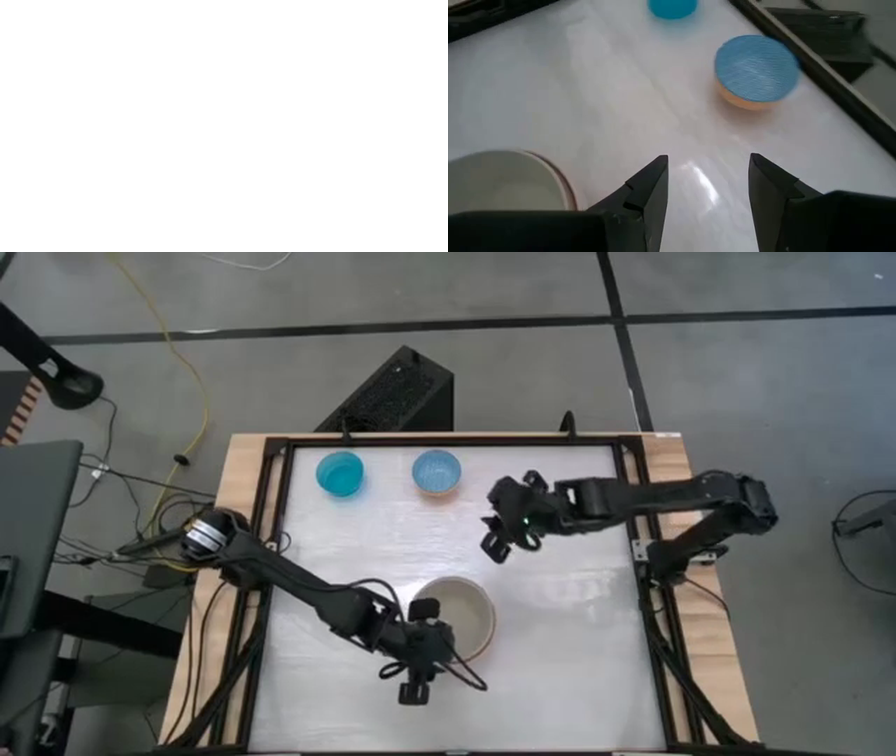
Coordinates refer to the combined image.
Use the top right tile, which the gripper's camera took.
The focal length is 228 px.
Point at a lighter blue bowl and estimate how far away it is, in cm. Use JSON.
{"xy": [756, 66], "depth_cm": 32.5}
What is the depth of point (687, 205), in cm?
28.0
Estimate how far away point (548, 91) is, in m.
0.373
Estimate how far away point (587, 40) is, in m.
0.424
